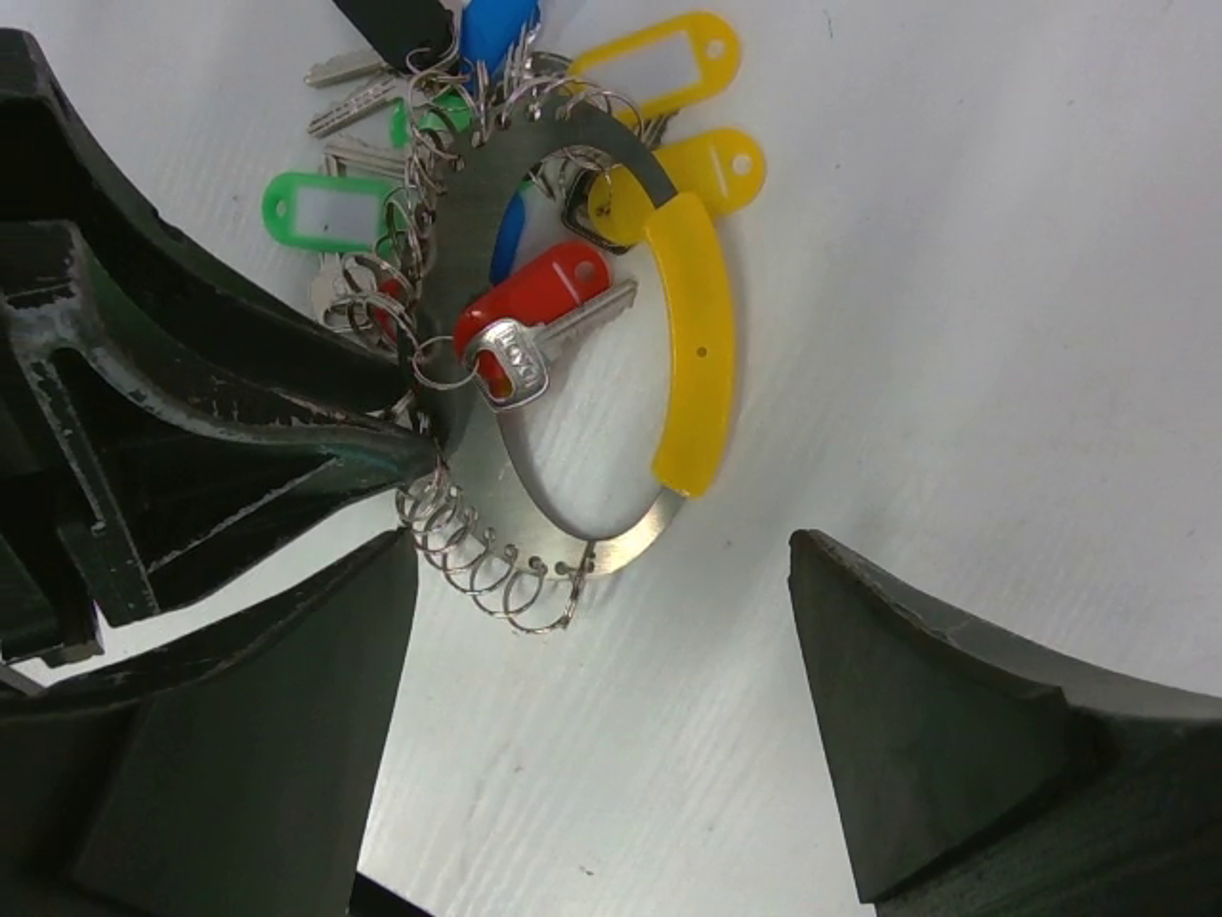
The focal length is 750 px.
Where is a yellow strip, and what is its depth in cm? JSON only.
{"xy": [680, 234], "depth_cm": 19.7}
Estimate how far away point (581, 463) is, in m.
0.221
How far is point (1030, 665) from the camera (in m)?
0.081
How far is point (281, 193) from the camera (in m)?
0.227
